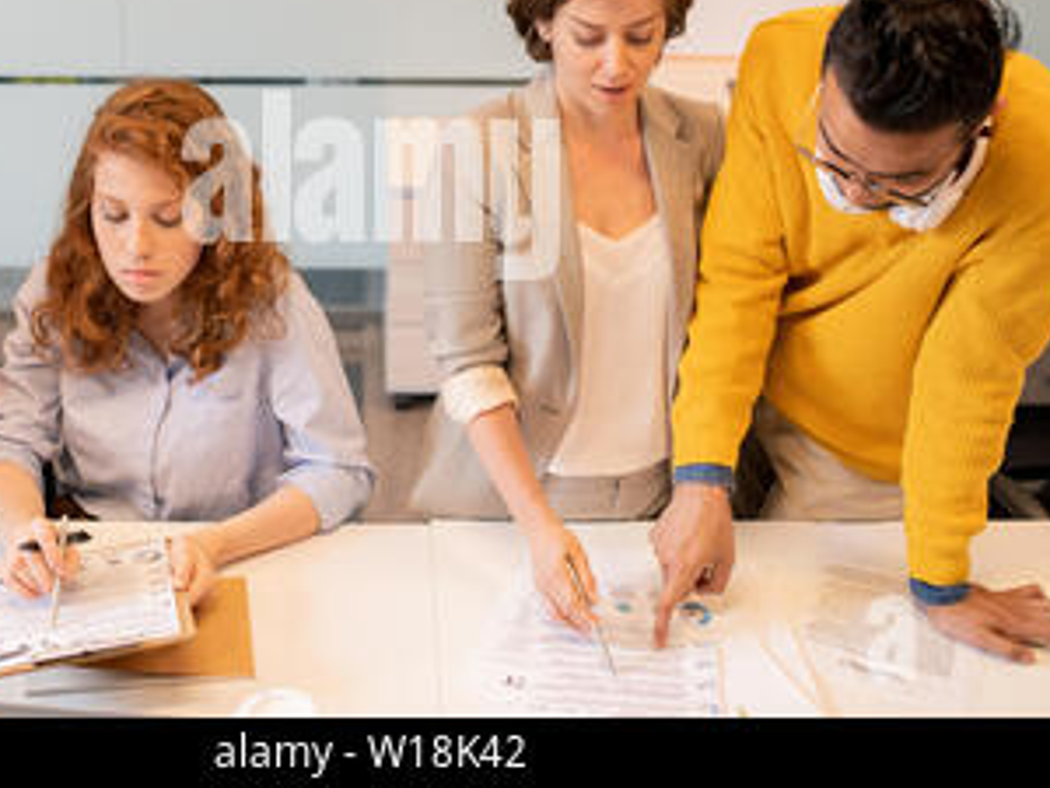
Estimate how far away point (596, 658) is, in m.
1.348
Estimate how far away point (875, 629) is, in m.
1.385
